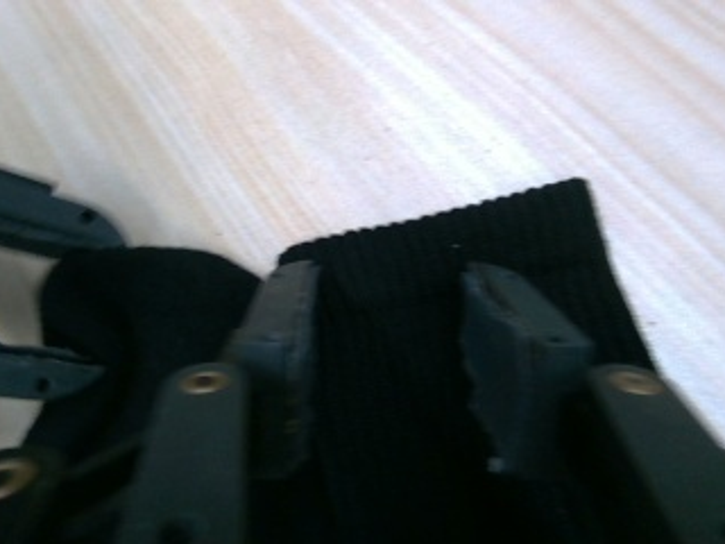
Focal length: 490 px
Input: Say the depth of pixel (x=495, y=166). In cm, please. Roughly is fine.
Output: Roughly 13 cm from the viewpoint.
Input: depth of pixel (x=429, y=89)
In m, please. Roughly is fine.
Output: Roughly 0.13 m from the viewpoint.
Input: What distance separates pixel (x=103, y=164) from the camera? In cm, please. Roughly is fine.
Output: Approximately 14 cm.
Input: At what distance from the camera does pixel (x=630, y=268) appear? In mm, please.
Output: It's 115 mm away.
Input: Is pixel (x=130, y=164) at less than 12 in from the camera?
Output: Yes.
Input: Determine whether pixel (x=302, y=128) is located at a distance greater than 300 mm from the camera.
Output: No.
